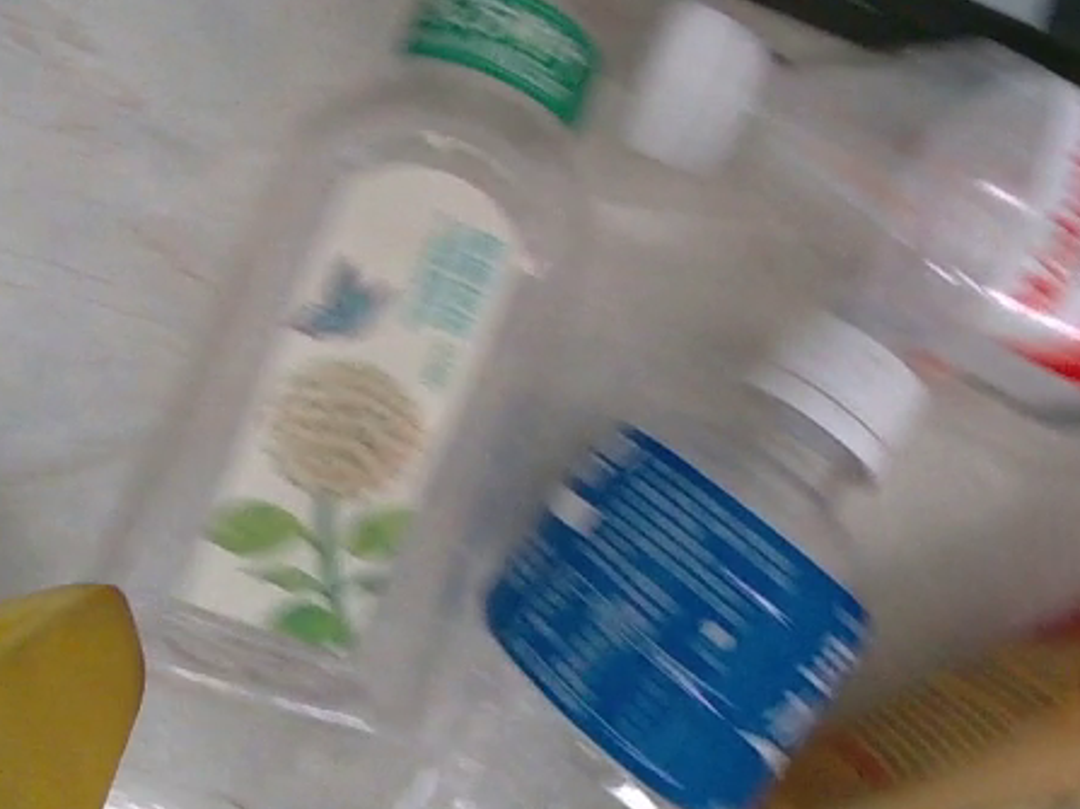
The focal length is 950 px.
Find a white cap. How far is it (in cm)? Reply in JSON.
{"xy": [704, 76], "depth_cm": 18.0}
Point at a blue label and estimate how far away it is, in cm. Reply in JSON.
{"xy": [694, 643], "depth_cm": 15.6}
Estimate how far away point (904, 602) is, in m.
0.229
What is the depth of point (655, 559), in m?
0.161
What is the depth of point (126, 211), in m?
0.204
